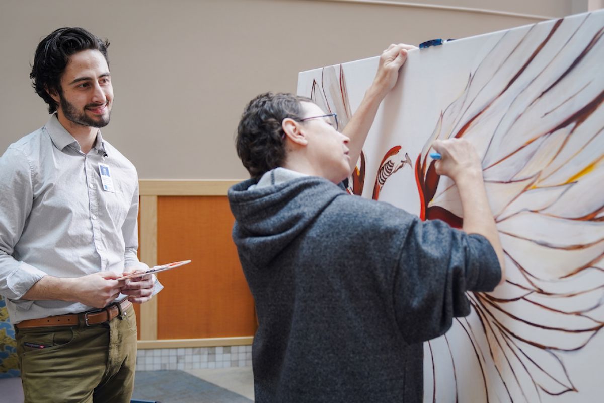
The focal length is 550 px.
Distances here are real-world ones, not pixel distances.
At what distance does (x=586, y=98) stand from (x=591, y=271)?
1.15 feet

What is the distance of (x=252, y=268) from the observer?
3.96 ft

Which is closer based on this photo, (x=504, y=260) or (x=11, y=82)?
(x=504, y=260)

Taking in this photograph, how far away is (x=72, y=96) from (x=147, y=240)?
2048mm

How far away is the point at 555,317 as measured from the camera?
1174 mm

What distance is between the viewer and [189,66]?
3740 mm

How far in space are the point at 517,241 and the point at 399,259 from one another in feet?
1.23

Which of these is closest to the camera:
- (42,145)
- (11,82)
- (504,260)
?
(504,260)

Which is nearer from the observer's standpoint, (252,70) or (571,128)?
(571,128)

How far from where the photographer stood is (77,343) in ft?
5.39

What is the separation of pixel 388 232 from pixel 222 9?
3.13m

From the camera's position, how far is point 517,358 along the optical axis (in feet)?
4.12

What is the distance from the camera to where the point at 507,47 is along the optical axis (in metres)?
1.27

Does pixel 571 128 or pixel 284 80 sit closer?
pixel 571 128

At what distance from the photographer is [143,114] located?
3691 mm

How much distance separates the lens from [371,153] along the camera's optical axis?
5.66 feet

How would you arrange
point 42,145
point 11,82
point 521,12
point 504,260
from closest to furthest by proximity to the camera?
point 504,260 < point 42,145 < point 11,82 < point 521,12

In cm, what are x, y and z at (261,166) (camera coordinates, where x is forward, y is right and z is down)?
(129, -10, -8)

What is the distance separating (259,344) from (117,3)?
307 centimetres

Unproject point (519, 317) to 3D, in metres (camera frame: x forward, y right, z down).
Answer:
(1.25, 0.50, 0.27)

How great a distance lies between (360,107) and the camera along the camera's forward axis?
1649 mm

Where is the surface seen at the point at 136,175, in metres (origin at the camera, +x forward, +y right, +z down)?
(2.02, -0.62, -0.10)

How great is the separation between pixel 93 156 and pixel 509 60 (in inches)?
51.2
